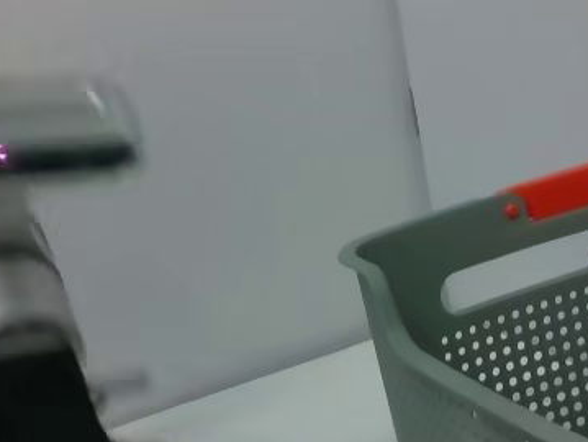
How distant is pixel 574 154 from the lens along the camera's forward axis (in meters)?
0.751

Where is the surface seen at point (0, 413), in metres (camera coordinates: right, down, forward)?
(-0.136, 0.090, 0.461)

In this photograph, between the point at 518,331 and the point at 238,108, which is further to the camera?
the point at 238,108

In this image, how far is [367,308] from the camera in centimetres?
52.6

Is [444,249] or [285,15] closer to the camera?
[444,249]

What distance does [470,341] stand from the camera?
0.593 m

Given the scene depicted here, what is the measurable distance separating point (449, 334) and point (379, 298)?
12.0 centimetres

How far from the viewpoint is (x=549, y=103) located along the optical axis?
76.4 centimetres

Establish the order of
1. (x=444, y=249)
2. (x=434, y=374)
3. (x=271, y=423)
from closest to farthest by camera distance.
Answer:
(x=434, y=374)
(x=444, y=249)
(x=271, y=423)

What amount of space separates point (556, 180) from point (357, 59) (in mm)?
378

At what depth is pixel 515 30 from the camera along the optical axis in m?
0.783

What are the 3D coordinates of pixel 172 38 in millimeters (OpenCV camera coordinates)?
(-106, -160, 886)

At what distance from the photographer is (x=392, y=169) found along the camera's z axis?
0.971 metres

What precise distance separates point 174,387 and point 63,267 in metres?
0.157

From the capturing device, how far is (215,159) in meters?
0.916

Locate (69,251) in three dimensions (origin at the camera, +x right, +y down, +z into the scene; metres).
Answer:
(-0.201, 0.027, 0.892)

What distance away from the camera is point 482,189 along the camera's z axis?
0.884 m

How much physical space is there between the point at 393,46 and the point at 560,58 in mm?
238

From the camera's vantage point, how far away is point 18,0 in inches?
33.22

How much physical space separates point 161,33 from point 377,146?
23.1cm

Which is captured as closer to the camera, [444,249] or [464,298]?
[444,249]

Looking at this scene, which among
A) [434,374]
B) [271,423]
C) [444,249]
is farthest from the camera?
[271,423]

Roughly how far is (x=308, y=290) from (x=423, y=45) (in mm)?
256
